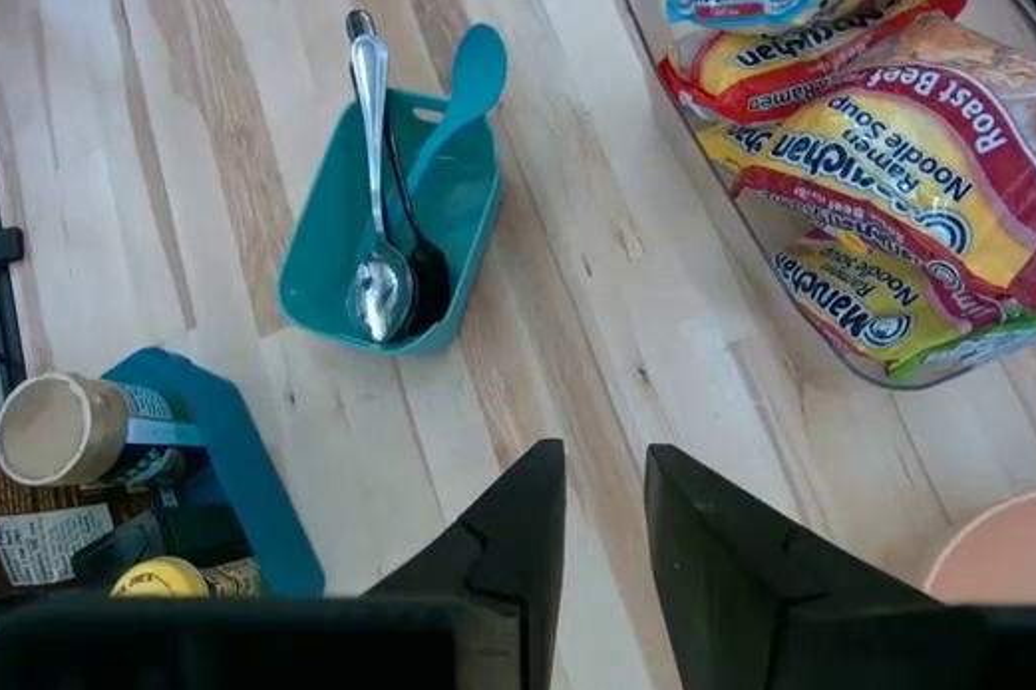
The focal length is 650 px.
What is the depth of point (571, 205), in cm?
42.0
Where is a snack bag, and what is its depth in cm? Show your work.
Location: (947, 158)
Opposite edges: (895, 252), (987, 38)
Apparent size = √((987 - 895)² + (252 - 38)²) = 233 px
Physical size ≈ 9.7 cm
Depth = focal length × physical size / apparent size = 650 × 9.7 / 233 = 27.1 cm
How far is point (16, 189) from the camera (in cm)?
50.3
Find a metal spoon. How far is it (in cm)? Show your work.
Location: (380, 299)
Opposite edges: (382, 42), (382, 343)
Apparent size = 343 - 42 = 301 px
Physical size ≈ 17.8 cm
Depth = focal length × physical size / apparent size = 650 × 17.8 / 301 = 38.4 cm
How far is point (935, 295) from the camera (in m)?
0.27
